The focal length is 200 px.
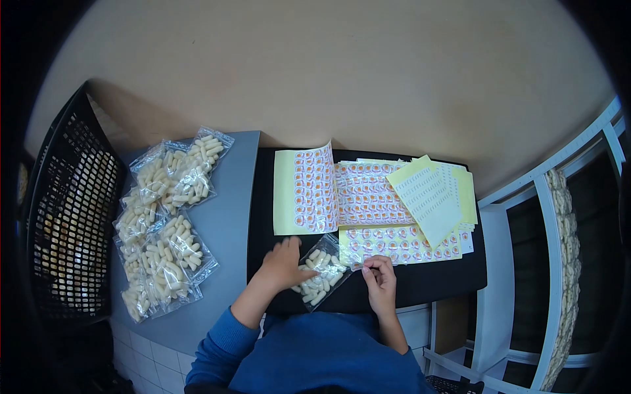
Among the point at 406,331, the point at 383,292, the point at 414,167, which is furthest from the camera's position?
the point at 406,331

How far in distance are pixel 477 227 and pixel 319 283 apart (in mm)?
478

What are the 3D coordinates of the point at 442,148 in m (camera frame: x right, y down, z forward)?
(0.367, -0.185, 0.545)

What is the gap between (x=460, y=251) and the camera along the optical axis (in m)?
0.438

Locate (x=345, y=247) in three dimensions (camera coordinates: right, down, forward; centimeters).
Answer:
(3.9, 8.5, 42.1)

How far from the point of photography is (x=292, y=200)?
17.47 inches

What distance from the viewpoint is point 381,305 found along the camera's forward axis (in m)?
0.314

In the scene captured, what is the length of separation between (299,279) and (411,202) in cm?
31.3

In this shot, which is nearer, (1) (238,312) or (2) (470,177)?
(1) (238,312)

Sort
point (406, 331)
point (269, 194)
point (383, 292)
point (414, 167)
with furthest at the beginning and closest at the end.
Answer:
point (406, 331) → point (414, 167) → point (269, 194) → point (383, 292)

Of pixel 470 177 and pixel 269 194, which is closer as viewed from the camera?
pixel 269 194

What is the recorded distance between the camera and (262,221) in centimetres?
40.0

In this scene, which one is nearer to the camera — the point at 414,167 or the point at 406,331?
the point at 414,167

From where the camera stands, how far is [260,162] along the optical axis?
0.421 metres

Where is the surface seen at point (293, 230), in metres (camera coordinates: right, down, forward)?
(-0.070, 0.049, 0.424)

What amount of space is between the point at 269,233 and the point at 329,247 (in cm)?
12.9

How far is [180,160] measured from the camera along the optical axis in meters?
0.364

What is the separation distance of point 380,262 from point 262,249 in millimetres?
227

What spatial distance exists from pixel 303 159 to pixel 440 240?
0.395 meters

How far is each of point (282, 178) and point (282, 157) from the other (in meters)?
0.060

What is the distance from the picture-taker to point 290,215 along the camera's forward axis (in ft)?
1.422

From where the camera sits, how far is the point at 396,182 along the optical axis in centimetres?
46.2

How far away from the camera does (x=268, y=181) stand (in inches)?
17.37
